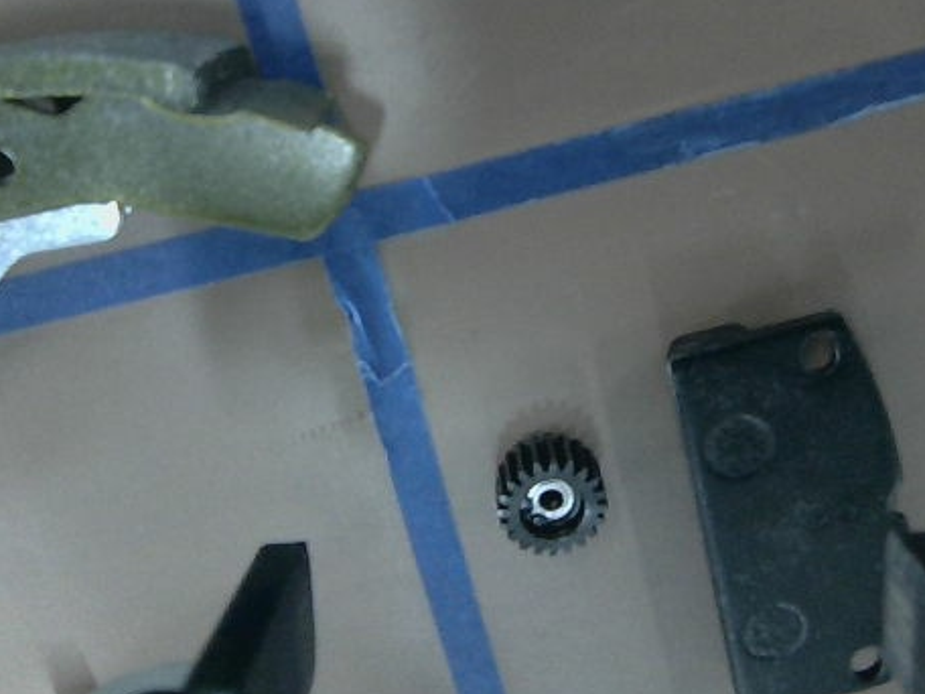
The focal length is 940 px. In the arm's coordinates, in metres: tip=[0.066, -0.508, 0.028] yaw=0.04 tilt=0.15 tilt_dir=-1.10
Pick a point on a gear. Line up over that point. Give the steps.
Gear: pixel (550, 500)
Where the gripper would land: (573, 480)
Gap right in the image ~ -0.004 m
Gap up in the image ~ -0.006 m
Image right, in the arm's axes = (cos(yaw), sin(yaw)) = (cos(0.04), sin(0.04)) = (0.999, 0.040)
Image up, in the arm's axes = (-sin(yaw), cos(yaw)) = (-0.040, 0.999)
Move = gap right * image right + gap up * image up = -0.004 * (0.999, 0.040) + (-0.006) * (-0.040, 0.999) = (-0.004, -0.006) m
Goal = tip + move = (0.066, -0.508) + (-0.004, -0.006) = (0.062, -0.514) m
Length of the move = sqrt((-0.004)**2 + (-0.006)**2) = 0.007 m
Already lined up (within 0.02 m)? 0.007 < 0.02, so yes
